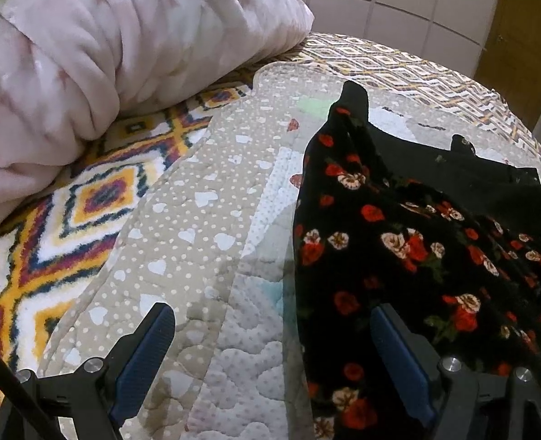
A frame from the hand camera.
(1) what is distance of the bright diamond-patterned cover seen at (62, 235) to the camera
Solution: 0.180 meters
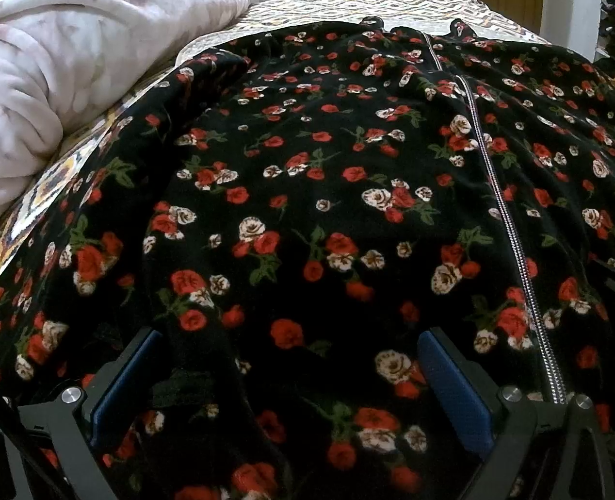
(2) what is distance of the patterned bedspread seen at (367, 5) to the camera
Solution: 0.620 meters
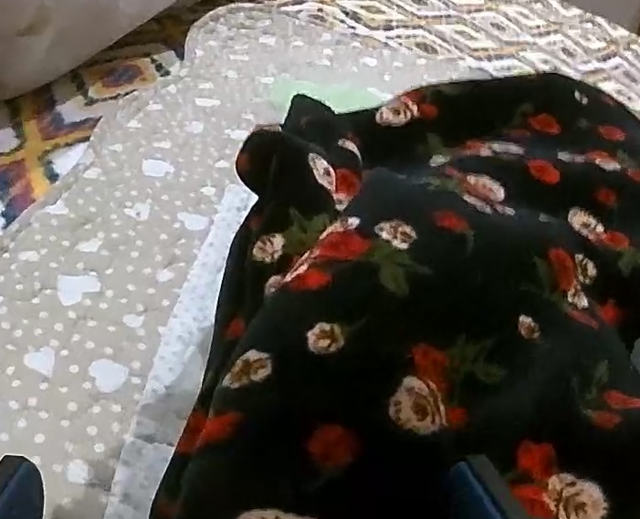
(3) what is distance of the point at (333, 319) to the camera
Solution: 0.132 meters
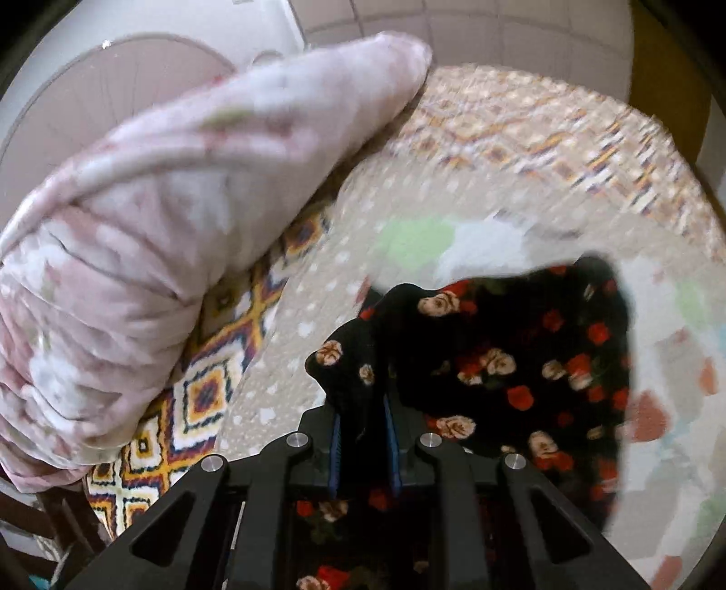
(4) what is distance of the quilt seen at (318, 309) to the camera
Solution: 0.295 meters
